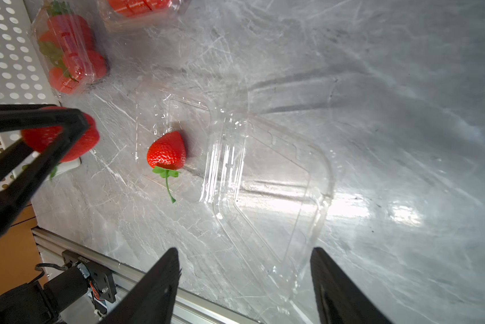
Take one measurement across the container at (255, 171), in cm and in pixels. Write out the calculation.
Real size: about 25.1 cm
Edge pixels: (142, 82), (314, 241)
Size in the image = sqrt((314 - 142)^2 + (241 - 82)^2) = 234 px
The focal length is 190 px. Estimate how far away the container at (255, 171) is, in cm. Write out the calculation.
Distance from the camera = focal length * real size / size in the image = 190 * 25.1 / 234 = 20.4 cm
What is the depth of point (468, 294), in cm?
13.3
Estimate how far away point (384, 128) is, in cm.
13.6
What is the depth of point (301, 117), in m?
0.159
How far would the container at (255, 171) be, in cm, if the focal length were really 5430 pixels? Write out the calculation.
Distance from the camera = focal length * real size / size in the image = 5430 * 25.1 / 234 = 582.4 cm
